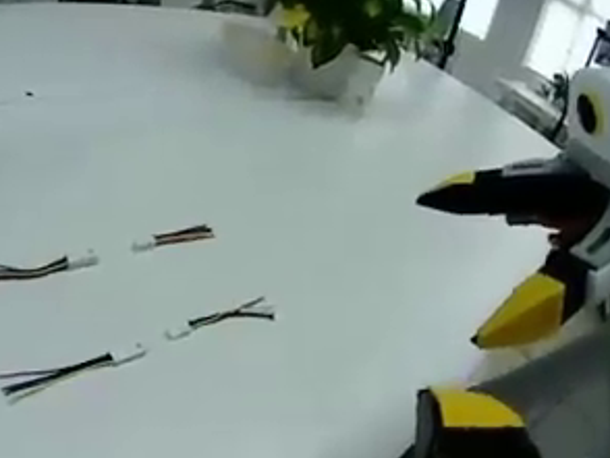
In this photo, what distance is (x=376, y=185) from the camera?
0.618m

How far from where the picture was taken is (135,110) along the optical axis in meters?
0.541

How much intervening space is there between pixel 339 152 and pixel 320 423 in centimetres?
45.3

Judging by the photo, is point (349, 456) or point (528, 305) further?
point (349, 456)

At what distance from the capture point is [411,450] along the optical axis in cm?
29.7

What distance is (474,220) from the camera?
0.656 metres

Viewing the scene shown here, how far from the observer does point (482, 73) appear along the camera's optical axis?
16.619 ft

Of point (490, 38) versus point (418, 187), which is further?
point (490, 38)

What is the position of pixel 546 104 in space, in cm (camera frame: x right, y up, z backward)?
(218.3, 96.6, -329.7)

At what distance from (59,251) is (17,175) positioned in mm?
118

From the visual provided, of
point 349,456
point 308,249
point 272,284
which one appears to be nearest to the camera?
point 349,456

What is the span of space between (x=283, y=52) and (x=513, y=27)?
17.014ft

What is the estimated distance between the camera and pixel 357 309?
15.64 inches

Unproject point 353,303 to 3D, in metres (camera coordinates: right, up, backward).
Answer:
(0.047, -0.068, -0.402)

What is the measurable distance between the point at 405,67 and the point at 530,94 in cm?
244.0

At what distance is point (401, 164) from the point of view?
716 millimetres

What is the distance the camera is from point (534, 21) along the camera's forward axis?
4.469 meters

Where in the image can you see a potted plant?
[347,5]
